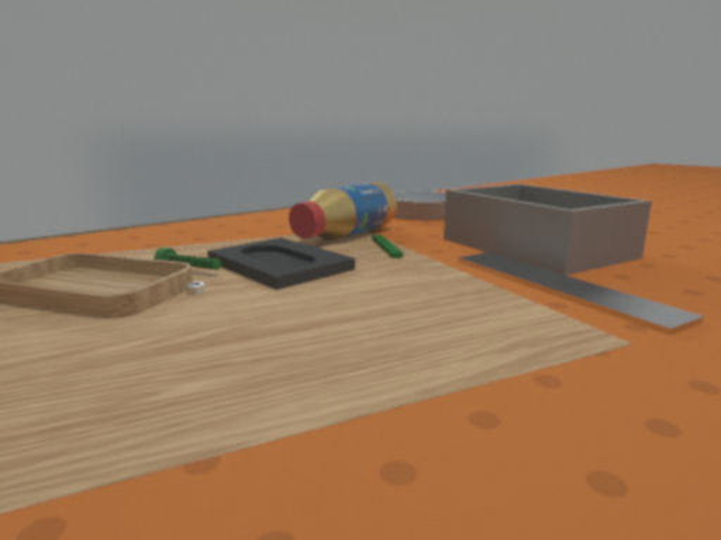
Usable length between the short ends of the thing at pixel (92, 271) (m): 0.101
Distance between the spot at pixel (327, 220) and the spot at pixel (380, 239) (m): 0.048
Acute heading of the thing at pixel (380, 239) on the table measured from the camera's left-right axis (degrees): 77
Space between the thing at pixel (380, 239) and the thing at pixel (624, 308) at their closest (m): 0.041
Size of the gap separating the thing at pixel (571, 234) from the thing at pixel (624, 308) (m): 0.009
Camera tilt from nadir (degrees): 74
